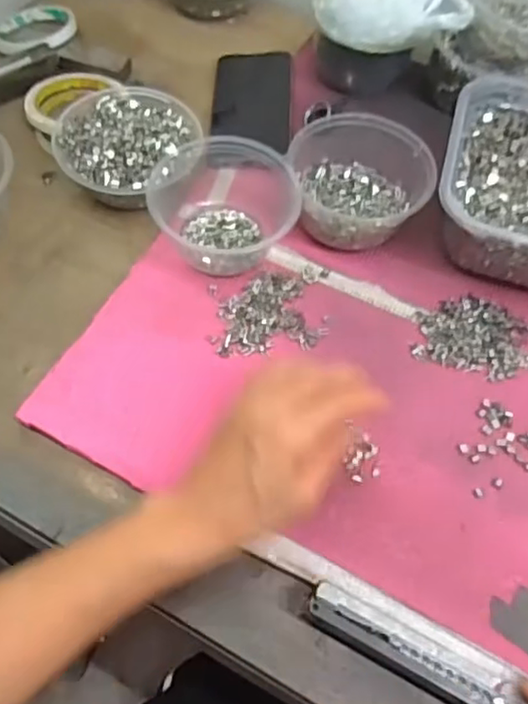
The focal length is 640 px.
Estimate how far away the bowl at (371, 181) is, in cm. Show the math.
Edge pixels: (288, 163), (436, 164)
True size ≈ 12.2 cm
Apparent size = √((436 − 288)² + (164 − 163)²) = 148 px
Depth = focal length × true size ÷ apparent size = 640 × 12.2 ÷ 148 = 52.8 cm
